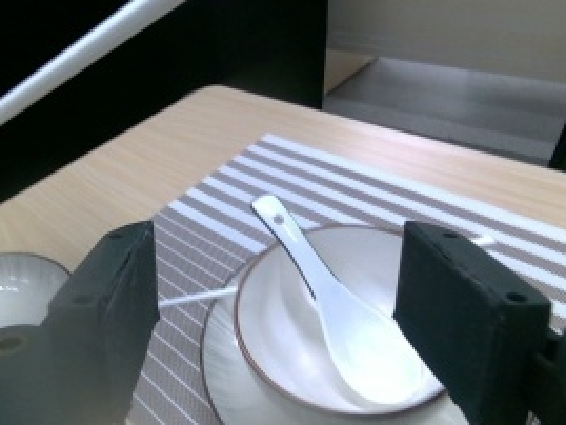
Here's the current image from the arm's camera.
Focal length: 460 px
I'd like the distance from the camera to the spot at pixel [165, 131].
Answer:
From the lens, the spot at pixel [165, 131] is about 545 mm away.
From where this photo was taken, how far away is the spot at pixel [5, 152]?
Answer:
From the viewpoint of this photo, the spot at pixel [5, 152] is 1148 mm away.
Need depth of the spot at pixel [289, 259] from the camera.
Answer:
The distance from the camera to the spot at pixel [289, 259] is 270 mm.
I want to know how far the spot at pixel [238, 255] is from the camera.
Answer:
Looking through the camera, the spot at pixel [238, 255] is about 368 mm away.
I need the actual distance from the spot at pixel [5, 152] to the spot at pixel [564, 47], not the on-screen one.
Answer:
The Euclidean distance from the spot at pixel [5, 152] to the spot at pixel [564, 47] measures 1536 mm.
